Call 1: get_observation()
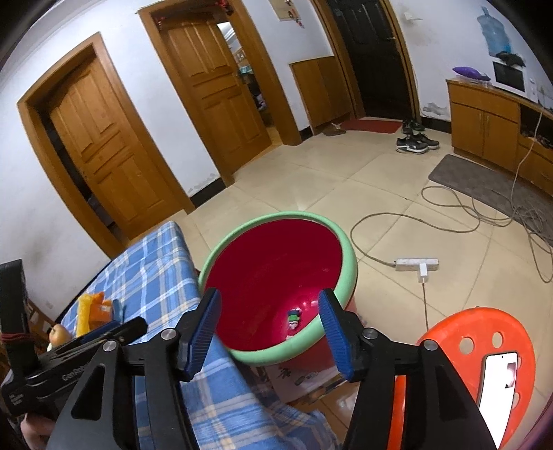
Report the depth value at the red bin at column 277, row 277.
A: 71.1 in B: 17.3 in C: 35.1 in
B
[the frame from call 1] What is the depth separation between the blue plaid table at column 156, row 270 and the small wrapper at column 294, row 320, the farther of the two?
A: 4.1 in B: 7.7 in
A
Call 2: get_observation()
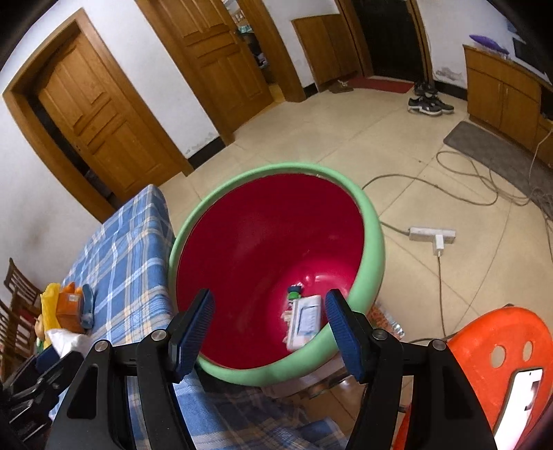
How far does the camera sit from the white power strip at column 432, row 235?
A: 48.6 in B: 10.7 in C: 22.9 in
C
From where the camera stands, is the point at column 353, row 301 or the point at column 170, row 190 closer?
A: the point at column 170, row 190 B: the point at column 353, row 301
B
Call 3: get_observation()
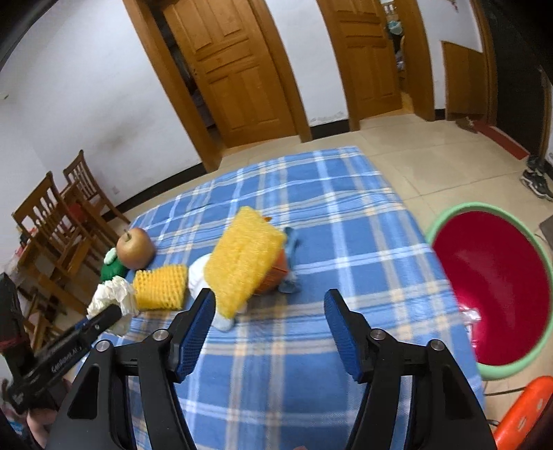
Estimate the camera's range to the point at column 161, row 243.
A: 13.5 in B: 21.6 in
A
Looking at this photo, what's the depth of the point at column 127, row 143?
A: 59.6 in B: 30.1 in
A
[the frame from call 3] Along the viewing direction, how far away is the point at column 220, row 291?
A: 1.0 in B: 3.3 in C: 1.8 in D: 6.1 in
D
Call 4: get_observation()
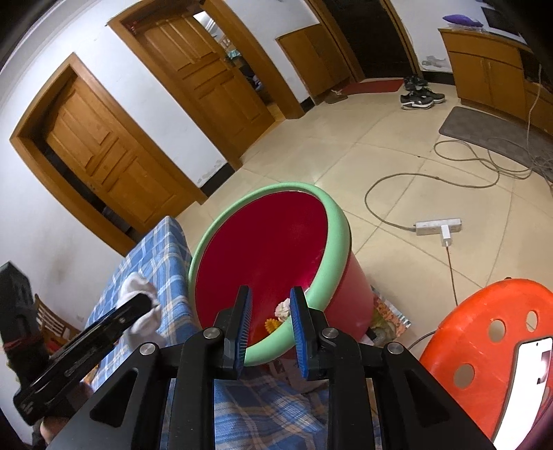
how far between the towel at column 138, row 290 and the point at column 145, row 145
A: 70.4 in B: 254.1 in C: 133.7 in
A
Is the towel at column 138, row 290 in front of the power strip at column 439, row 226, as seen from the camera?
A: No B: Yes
B
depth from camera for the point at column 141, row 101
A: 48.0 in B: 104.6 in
A
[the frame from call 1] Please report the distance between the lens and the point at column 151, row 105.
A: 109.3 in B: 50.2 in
B
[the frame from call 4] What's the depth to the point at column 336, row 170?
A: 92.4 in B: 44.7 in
B
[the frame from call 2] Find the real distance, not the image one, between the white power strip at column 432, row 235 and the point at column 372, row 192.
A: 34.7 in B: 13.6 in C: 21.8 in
B
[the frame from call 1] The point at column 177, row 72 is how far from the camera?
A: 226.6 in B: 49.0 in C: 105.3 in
B
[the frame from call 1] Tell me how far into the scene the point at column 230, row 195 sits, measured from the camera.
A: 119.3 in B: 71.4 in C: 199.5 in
B
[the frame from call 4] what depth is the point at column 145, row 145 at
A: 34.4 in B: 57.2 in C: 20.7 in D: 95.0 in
B
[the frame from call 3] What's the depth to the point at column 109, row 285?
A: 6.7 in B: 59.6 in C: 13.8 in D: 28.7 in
A
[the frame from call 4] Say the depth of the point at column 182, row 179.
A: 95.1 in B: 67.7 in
B
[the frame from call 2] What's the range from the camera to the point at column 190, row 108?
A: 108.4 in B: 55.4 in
B
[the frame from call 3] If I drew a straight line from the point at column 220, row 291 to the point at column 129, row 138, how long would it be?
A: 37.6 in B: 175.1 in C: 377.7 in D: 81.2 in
D
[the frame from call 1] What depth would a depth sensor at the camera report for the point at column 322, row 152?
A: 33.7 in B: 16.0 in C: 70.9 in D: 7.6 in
C
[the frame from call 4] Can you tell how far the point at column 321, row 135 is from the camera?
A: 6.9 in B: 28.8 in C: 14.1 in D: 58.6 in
D
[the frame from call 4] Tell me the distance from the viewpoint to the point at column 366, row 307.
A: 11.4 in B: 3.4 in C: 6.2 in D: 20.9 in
A
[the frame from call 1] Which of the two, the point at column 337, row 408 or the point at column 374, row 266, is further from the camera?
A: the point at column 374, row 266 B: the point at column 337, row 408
A
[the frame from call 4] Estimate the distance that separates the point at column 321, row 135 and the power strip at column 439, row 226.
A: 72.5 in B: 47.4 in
B
